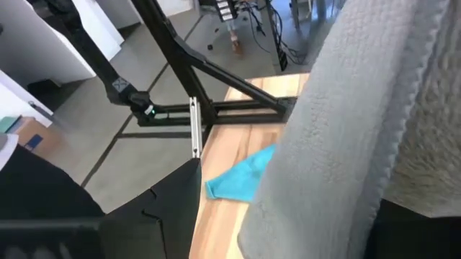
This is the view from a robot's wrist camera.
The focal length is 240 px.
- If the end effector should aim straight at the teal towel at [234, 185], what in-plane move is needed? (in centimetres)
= left 0.0, down 22.9
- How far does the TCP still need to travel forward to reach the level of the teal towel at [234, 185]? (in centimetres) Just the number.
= 32.1
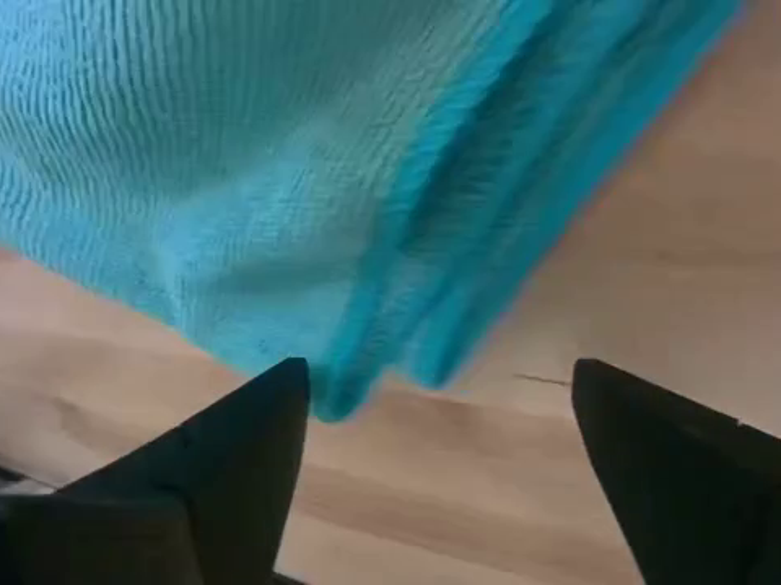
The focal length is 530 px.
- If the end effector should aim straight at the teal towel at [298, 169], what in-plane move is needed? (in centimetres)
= left 3.1, up 4.2
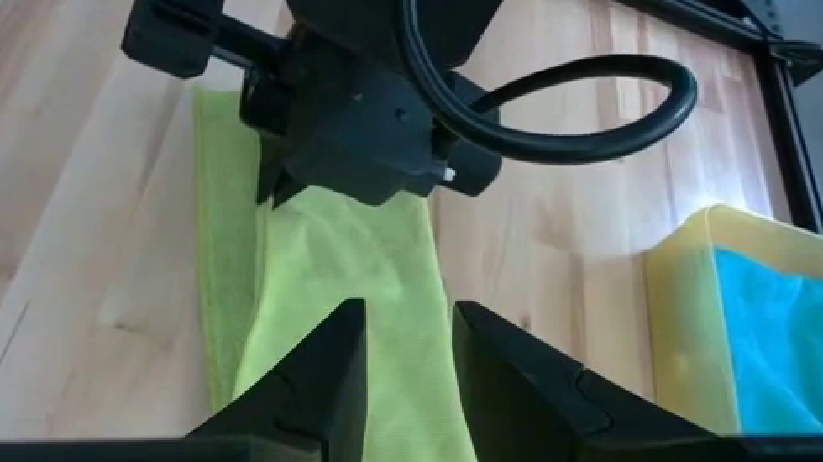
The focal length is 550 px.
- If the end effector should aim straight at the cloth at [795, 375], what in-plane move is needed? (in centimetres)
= right 29.2, down 18.0
